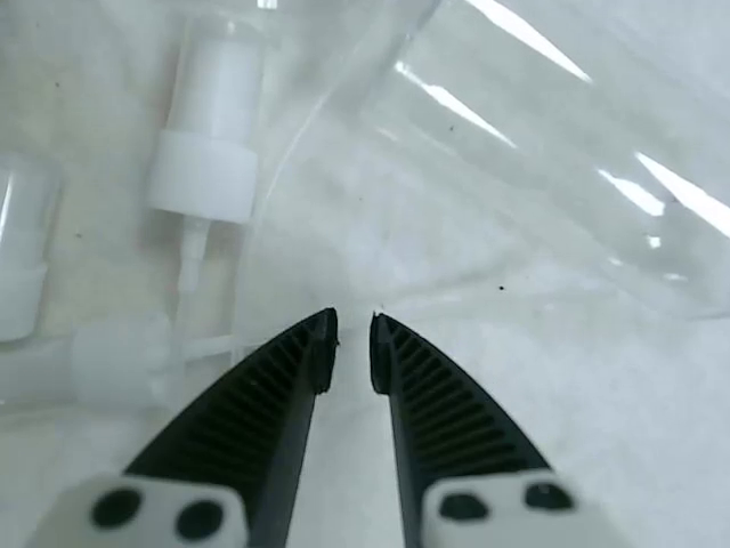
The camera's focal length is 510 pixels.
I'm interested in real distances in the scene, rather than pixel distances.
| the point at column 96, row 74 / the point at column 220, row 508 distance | 11.8 cm. |
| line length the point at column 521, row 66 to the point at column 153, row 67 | 9.9 cm. |
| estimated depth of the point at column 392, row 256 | 14.7 cm. |
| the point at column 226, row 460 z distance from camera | 8.6 cm. |
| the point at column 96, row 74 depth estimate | 13.5 cm. |
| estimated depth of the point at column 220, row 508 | 7.1 cm. |
